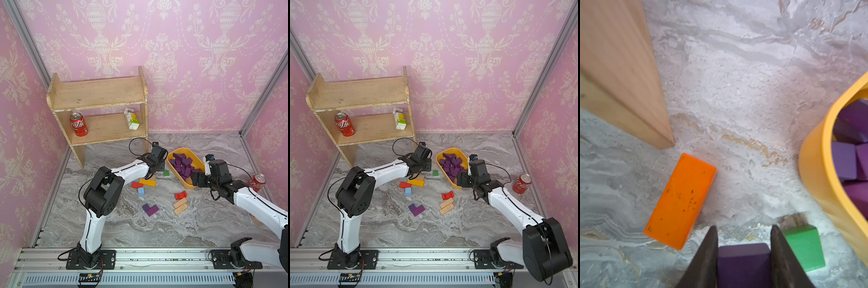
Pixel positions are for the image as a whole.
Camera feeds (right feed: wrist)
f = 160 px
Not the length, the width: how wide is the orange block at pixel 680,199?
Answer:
About 0.031 metres.
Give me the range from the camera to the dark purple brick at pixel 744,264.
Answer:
Its depth is about 0.080 metres.
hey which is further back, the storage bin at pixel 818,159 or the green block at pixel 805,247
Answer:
The more distant is the green block.
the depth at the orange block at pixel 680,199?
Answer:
0.120 metres.
